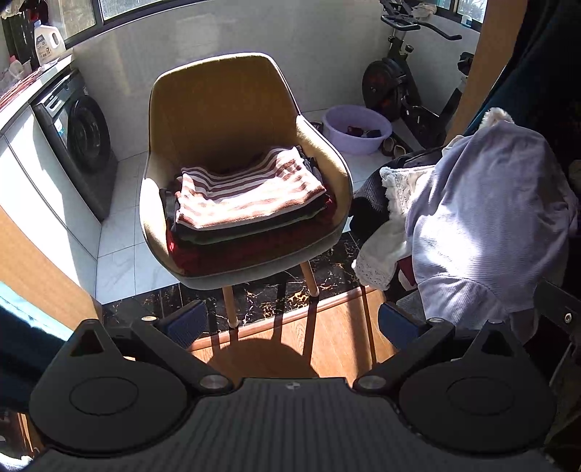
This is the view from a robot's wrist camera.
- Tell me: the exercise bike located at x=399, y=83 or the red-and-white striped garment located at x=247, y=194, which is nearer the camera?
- the red-and-white striped garment
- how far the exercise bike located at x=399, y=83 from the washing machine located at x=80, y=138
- around 1.980 metres
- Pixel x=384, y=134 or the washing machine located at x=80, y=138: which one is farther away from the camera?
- pixel x=384, y=134
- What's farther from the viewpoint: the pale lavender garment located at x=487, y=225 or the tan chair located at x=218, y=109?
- the tan chair
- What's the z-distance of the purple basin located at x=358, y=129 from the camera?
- around 1.819 metres
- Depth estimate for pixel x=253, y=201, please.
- around 0.682 metres
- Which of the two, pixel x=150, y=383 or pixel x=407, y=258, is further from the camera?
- pixel x=407, y=258
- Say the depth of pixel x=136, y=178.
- around 1.542 metres
